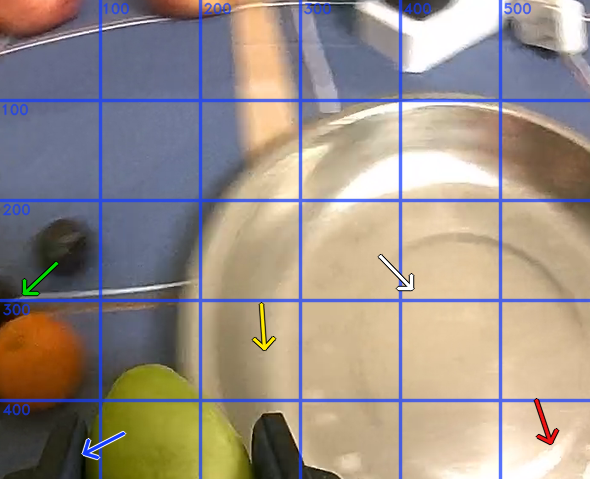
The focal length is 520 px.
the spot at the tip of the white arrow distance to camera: 0.223 meters.
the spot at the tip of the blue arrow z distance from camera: 0.102 meters.
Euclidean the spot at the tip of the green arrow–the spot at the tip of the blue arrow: 0.146 meters.
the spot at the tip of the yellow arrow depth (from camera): 0.201 meters.
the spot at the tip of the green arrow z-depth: 0.220 meters.
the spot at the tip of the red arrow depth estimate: 0.184 meters.
